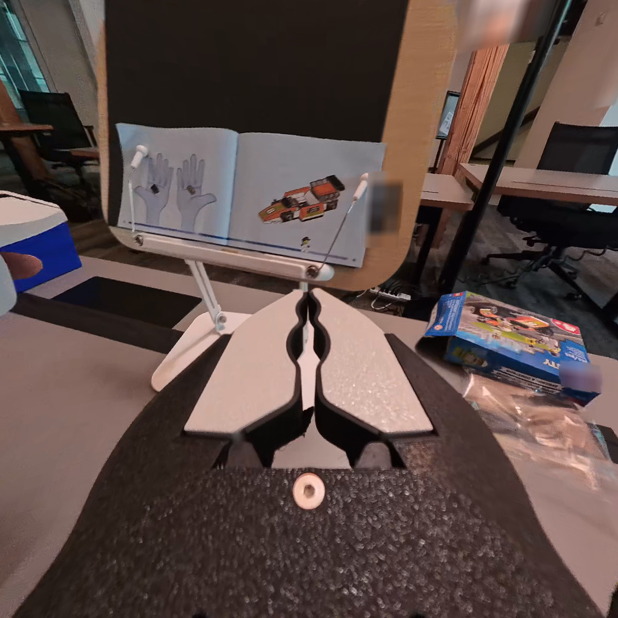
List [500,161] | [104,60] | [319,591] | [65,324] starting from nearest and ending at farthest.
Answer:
[319,591] < [104,60] < [65,324] < [500,161]

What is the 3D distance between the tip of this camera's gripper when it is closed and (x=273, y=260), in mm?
105

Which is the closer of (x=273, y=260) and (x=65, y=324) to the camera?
(x=273, y=260)

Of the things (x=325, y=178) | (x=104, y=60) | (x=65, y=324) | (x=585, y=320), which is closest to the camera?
(x=325, y=178)

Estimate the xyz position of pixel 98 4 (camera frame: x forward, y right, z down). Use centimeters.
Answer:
(337.8, -274.5, -397.4)

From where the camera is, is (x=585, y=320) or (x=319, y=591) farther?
(x=585, y=320)

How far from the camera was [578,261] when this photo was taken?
2360mm

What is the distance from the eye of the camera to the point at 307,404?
31.2 cm

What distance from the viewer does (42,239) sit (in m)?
0.481

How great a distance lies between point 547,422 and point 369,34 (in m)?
0.415

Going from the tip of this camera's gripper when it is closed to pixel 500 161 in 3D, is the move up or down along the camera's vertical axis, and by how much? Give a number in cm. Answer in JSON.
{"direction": "up", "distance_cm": 57.5}

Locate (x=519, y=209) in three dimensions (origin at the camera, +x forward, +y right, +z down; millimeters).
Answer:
(1257, 1021, -483)

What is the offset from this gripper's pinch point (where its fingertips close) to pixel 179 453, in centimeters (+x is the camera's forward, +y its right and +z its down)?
(-8.5, -2.9, 4.1)

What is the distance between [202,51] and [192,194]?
0.123 m

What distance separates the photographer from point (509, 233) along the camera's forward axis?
287.8 cm

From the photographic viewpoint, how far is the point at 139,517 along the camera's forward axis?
0.152 ft

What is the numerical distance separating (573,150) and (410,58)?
2482mm

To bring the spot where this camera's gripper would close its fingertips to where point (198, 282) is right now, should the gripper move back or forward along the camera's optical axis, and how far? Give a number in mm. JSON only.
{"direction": "forward", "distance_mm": 196}

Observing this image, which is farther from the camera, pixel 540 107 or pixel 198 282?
pixel 540 107

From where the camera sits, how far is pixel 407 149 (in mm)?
211

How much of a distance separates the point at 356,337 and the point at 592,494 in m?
0.345

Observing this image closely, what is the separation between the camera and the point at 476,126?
1872mm

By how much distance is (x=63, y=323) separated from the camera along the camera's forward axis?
1.364 feet

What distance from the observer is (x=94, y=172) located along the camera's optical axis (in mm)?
4432

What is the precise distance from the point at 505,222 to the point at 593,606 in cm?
411.1

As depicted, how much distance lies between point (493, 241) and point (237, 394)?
3314 millimetres

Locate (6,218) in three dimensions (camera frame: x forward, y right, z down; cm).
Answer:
(12.8, -15.0, -4.5)
